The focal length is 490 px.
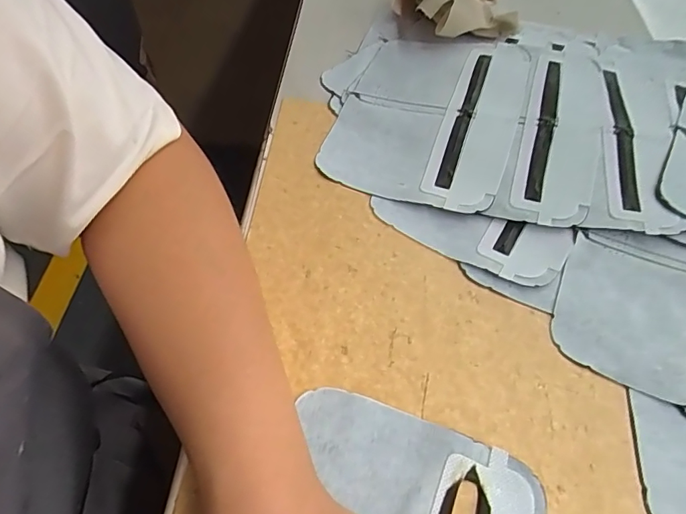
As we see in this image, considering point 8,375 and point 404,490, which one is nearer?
point 8,375

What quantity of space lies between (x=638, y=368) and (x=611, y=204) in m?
0.110

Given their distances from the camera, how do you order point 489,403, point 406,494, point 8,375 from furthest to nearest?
1. point 489,403
2. point 406,494
3. point 8,375

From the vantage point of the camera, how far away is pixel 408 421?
9.79 inches

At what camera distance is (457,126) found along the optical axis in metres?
0.363

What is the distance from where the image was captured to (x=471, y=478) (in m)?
0.234

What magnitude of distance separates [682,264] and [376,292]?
191mm

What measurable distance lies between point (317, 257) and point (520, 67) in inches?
9.17

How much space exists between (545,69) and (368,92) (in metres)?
0.142

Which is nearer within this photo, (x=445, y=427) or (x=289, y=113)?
(x=445, y=427)

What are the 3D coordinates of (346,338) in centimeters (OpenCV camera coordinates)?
(0.2, 4.6, 27.4)

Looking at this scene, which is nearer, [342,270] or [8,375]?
[8,375]

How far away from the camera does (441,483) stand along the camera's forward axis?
231 millimetres

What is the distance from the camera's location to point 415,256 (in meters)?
0.313

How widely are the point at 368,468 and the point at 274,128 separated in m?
0.247

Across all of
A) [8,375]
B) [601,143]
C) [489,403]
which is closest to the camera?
[8,375]

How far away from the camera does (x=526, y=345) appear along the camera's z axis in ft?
0.915

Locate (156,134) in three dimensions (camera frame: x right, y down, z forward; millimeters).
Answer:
(-98, -65, 258)

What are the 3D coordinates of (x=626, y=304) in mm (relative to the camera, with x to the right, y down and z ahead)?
(166, 28, 287)

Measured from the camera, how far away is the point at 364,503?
0.226 meters

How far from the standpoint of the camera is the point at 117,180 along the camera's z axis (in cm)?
24.0

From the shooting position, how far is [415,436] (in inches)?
9.63

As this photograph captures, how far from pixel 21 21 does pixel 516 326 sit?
0.274m
